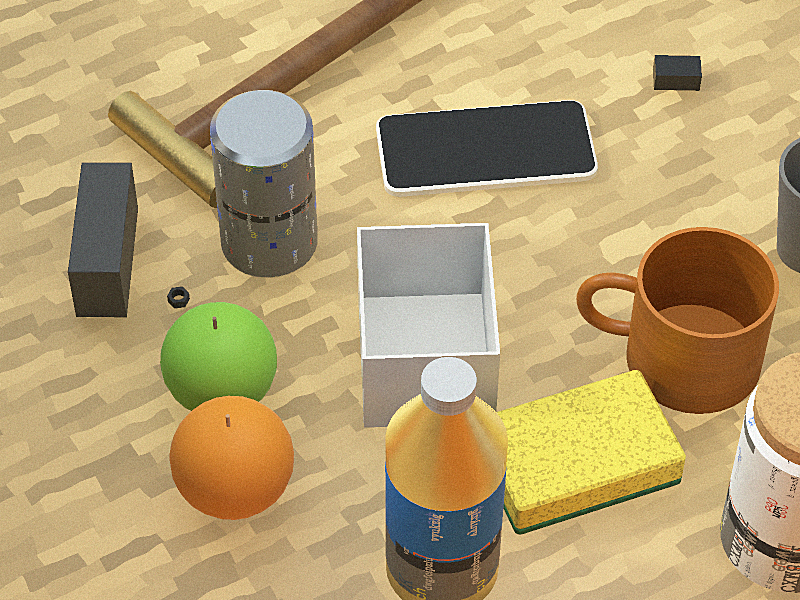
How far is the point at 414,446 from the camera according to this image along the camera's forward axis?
1.205 metres

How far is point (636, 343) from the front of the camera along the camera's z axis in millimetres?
1396

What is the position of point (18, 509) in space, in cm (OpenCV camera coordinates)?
(-23.8, 13.1, 136.1)

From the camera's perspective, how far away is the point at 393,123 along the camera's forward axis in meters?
1.549

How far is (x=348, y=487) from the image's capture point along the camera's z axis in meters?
1.371

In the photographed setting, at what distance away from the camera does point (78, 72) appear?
5.215 ft

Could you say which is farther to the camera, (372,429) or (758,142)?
(758,142)

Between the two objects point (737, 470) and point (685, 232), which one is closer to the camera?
point (737, 470)

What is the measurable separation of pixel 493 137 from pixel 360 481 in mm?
298

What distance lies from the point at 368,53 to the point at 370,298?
23.0cm

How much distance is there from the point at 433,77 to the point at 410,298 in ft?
0.677

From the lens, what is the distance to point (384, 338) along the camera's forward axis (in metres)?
1.439

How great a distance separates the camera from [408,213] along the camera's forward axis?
1.509m

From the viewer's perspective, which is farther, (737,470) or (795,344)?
(795,344)

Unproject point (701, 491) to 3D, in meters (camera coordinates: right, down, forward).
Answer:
(0.189, 0.120, 1.370)

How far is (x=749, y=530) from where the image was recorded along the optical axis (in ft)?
4.235

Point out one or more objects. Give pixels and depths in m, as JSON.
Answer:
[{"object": "hammer", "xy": [275, 75], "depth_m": 1.555}, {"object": "bottle", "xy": [444, 488], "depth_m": 1.207}]

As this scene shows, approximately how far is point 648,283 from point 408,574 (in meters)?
0.262
